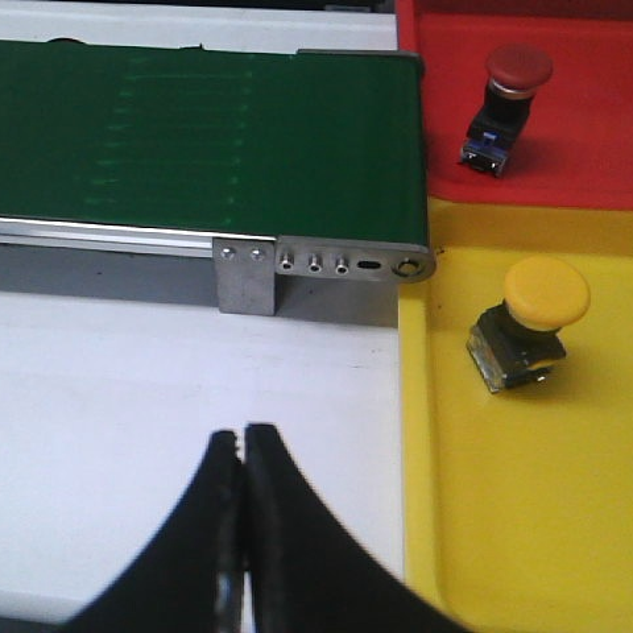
> fingertips to the yellow tray at column 536, row 480 under 0.1 metres? Yes or no?
No
> How far forward must the end effector still travel before its fingertips draw even with the yellow button at column 547, row 293? In metres, please.
0.182 metres
> Side of the yellow button at column 547, row 293 with respect to the end effector: left or right?
Right
> How far apart sideways are the gripper tips and the red tray at column 588, row 150, and in what direction? In metres, please.
0.235 metres right
> Work out where to send the fingers, relative to themselves, to reach the red button at column 518, row 66. In metres, please.
0.160 metres right / 0.065 metres up / 0.311 metres forward
> How far into the scene is the red tray at column 588, row 150, counting from the camera? In metres, please.
0.449 metres
